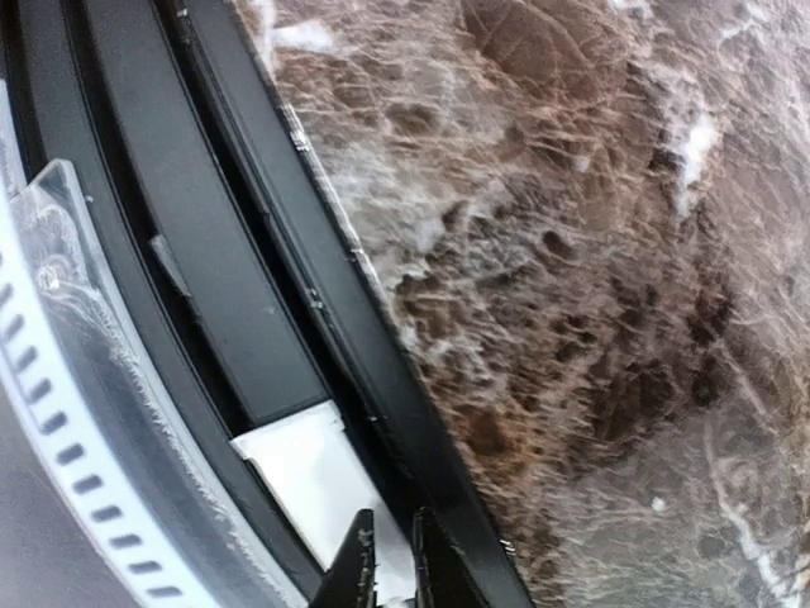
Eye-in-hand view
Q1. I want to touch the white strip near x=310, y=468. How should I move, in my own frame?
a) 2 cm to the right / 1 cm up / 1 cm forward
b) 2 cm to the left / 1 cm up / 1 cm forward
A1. b)

